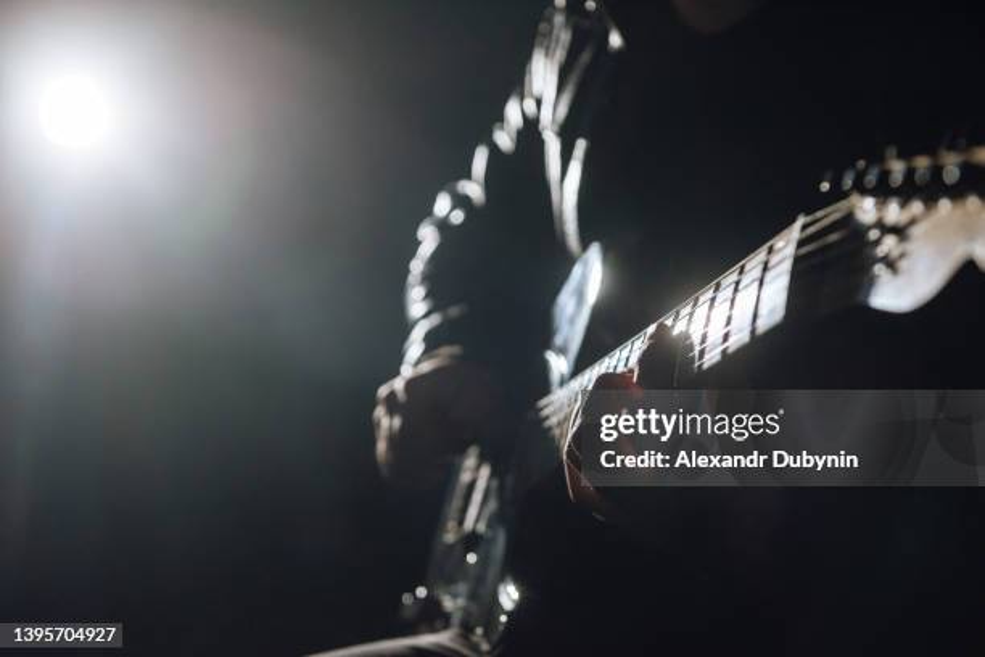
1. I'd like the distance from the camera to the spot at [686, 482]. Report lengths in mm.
About 929 mm.
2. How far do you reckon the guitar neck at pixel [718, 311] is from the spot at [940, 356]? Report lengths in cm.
It's about 15.3 cm.
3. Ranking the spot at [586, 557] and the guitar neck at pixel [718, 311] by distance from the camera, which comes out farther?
The spot at [586, 557] sits farther back.
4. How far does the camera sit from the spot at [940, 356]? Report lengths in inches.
It's about 33.7 in away.
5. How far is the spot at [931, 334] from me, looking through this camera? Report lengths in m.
It's roughly 0.849 m from the lens.
